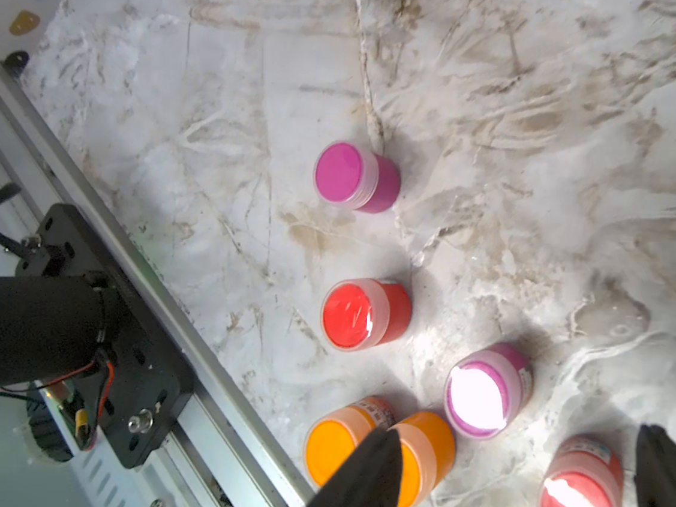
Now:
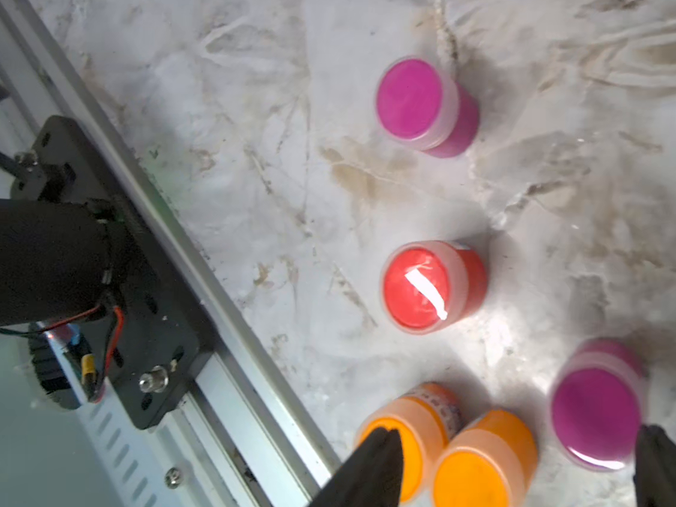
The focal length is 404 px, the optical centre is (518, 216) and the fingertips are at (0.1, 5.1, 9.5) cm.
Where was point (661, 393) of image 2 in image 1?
[543, 382]
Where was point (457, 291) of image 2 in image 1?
[380, 315]
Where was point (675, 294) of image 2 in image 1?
[548, 303]
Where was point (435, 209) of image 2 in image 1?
[370, 254]
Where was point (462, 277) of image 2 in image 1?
[384, 304]
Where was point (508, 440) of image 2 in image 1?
[426, 432]
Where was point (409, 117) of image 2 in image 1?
[339, 185]
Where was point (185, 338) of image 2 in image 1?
[167, 382]
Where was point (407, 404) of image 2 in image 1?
[348, 411]
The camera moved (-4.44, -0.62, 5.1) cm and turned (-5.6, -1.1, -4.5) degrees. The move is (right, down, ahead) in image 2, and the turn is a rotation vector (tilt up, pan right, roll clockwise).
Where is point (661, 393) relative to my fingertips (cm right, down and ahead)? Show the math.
In image 1: (543, 382)
Lens distortion: small
Corrected for the turn = (543, 382) rotated by (5.6, 1.1, 4.5) degrees = (539, 339)
Shift in x = 539 - 661 = -122 px
Pixels from centre = 539 - 518 = 21 px
Depth = (focal length · move right - pixels from centre · move ahead) / shift = (404 · (-4.44) - 21 · 5.1) / (-122) = (-1793.76 - 107.1) / (-122) = -1900.86 / (-122) = 15.6 cm
Right of the camera ≈ 5.5 cm
Down from the camera ≈ 6.4 cm
Offset = (right, down, depth) - fingertips = (5.5, 6.4, 15.6) - (0.1, 5.1, 9.5) = (5.4, 1.3, 6.1) cm
Is that point where the fingertips would close? no
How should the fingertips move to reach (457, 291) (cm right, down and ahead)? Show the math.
In image 1: (380, 315)
Lens distortion: small
Corrected for the turn = (380, 315) rotated by (5.6, 1.1, 4.5) degrees = (385, 263)
Shift in x = 385 - 457 = -72 px
Pixels from centre = 385 - 518 = -133 px
Depth = (focal length · move right - pixels from centre · move ahead) / shift = (404 · (-4.44) - (-133) · 5.1) / (-72) = (-1793.76 - (-678.3)) / (-72) = -1115.46 / (-72) = 15.5 cm
Right of the camera ≈ -2.3 cm
Down from the camera ≈ 2.7 cm
Offset = (right, down, depth) - fingertips = (-2.3, 2.7, 15.5) - (0.1, 5.1, 9.5) = (-2.4, -2.4, 6.0) cm
Is that point where the fingertips would close? no
